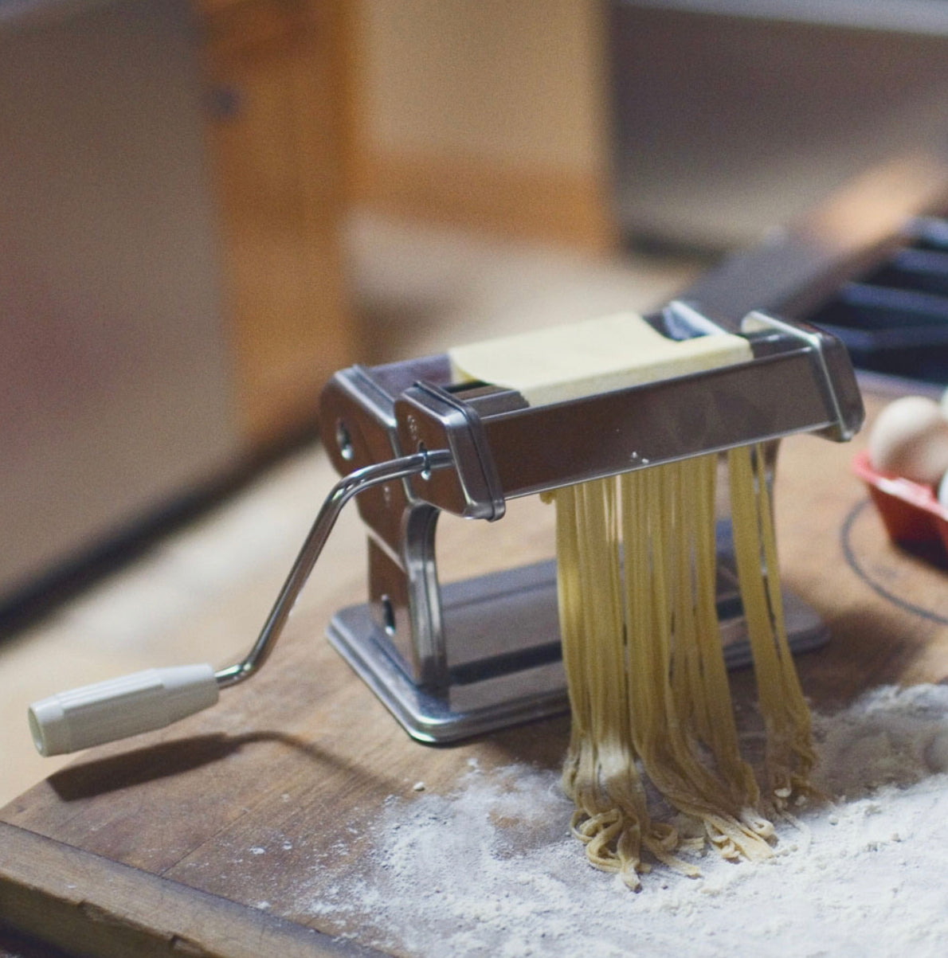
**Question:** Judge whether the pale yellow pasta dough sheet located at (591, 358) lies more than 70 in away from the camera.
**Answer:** No.

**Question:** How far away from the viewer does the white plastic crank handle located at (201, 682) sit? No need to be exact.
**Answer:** About 31 in.

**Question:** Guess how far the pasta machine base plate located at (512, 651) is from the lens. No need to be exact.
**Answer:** About 32 in.

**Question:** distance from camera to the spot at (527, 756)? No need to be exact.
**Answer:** About 30 in.

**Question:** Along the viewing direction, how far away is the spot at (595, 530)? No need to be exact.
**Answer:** About 30 in.

